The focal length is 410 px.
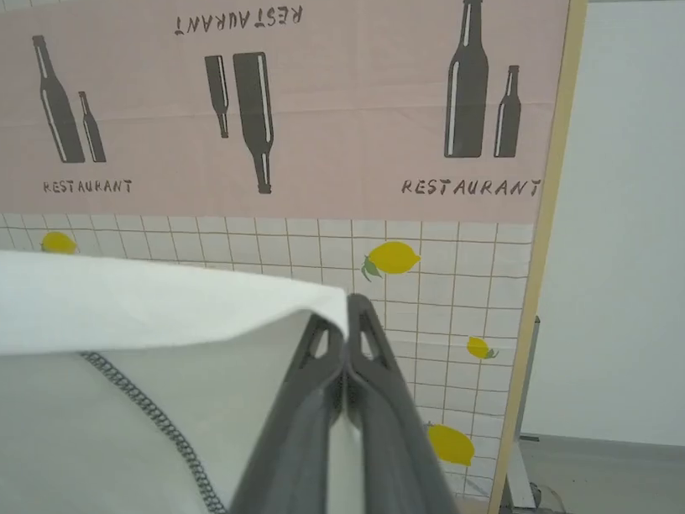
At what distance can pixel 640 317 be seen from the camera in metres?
0.75

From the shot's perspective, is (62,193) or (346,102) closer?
(346,102)

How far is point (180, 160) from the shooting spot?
581 millimetres

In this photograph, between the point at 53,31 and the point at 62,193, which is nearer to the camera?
the point at 53,31

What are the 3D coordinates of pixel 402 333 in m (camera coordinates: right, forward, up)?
(0.092, 0.630, -0.117)

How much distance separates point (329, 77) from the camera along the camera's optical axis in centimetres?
51.0

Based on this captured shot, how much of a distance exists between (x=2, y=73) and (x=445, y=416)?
847 millimetres

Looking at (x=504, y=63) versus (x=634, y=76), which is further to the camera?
(x=634, y=76)

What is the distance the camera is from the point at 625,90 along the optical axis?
0.61 m

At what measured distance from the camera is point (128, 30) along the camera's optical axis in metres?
0.52

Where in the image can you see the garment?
[28, 419]

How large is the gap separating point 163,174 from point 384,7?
1.207 feet

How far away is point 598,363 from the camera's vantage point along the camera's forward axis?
2.611 ft

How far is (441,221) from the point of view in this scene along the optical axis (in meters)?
0.56

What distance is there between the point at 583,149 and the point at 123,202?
0.71 m

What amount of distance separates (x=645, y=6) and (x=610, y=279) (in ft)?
1.38

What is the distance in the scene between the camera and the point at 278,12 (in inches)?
19.29

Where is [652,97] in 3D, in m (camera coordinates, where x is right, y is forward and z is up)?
(0.448, 0.603, 0.231)
